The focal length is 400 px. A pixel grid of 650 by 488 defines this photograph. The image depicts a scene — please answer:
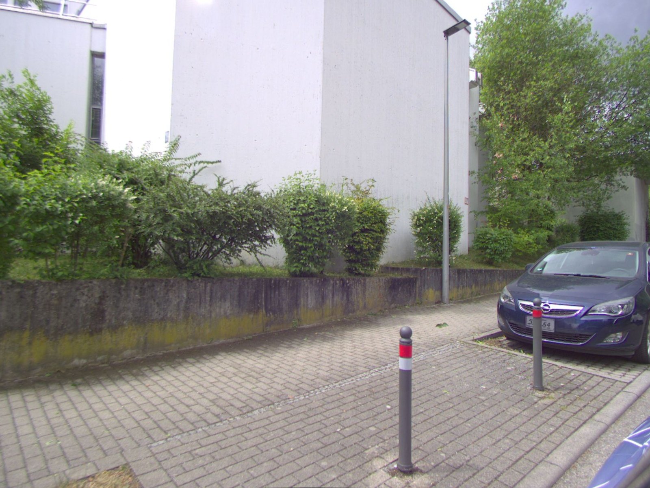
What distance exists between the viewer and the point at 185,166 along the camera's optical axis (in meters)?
7.43

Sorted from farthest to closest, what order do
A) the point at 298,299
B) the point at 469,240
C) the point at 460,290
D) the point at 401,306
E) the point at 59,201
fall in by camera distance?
the point at 469,240 > the point at 460,290 > the point at 401,306 > the point at 298,299 > the point at 59,201

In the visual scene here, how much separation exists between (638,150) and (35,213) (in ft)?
66.4

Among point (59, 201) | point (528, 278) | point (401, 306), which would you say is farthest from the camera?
point (401, 306)

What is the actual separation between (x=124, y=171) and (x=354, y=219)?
13.1ft

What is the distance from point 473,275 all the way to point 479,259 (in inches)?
100

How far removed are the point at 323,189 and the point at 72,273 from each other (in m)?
3.97

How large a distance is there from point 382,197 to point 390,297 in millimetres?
1960

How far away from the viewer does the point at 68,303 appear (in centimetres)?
432

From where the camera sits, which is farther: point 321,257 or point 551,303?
point 321,257

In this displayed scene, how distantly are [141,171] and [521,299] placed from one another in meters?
5.78

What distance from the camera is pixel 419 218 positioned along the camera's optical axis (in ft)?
31.3

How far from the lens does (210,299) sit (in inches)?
216

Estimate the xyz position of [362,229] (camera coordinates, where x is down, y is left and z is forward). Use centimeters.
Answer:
(-26, -72, 785)

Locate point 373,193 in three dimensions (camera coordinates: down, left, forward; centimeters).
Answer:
(-116, -117, 970)

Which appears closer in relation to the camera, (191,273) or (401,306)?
(191,273)

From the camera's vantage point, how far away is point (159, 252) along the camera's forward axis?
21.1 feet

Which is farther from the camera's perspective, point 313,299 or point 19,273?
point 313,299

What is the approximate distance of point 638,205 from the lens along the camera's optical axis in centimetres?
2074

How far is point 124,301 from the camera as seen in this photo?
4.73 meters

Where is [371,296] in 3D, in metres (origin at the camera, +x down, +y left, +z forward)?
(0.97, -0.89, 7.87)

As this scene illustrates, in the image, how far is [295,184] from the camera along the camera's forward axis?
27.0ft

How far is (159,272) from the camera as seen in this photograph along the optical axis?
6.10 metres
